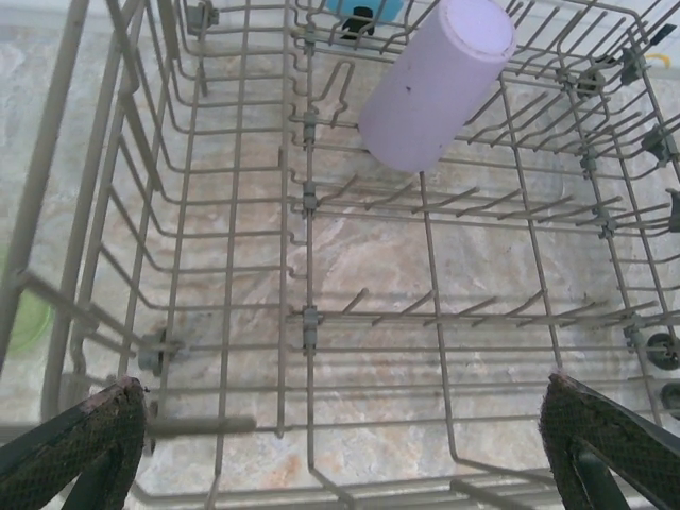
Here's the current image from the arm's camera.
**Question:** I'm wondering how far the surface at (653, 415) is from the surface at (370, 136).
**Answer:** approx. 376 mm

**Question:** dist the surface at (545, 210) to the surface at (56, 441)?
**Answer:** approx. 484 mm

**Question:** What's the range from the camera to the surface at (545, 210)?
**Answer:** approx. 458 mm

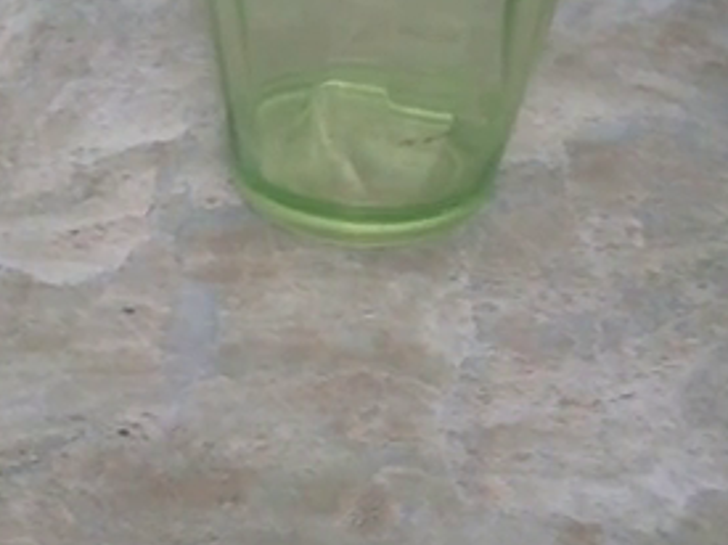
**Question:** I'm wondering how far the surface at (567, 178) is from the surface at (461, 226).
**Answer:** approx. 31 mm

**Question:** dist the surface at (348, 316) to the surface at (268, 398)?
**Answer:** approx. 26 mm

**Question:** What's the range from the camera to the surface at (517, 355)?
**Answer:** approx. 195 mm

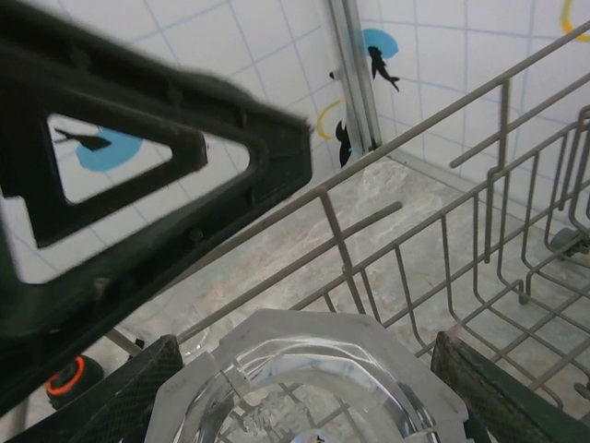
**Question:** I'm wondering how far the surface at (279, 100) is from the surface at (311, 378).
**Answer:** approx. 510 mm

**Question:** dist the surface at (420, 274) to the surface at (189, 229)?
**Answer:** approx. 381 mm

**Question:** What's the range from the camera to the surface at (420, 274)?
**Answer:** approx. 409 mm

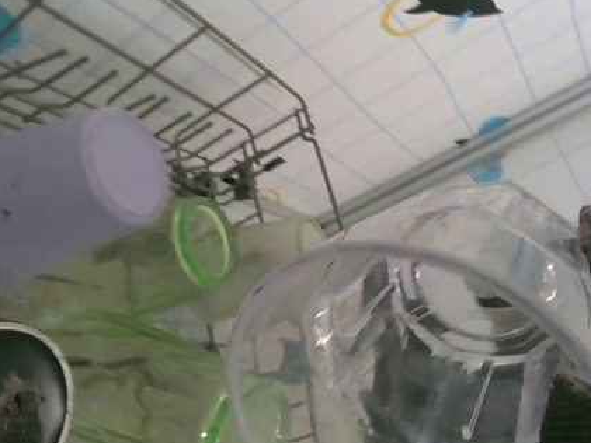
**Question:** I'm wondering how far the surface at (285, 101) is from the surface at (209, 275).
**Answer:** approx. 318 mm

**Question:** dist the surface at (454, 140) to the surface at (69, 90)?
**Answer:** approx. 549 mm

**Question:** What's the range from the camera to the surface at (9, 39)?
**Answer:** approx. 441 mm

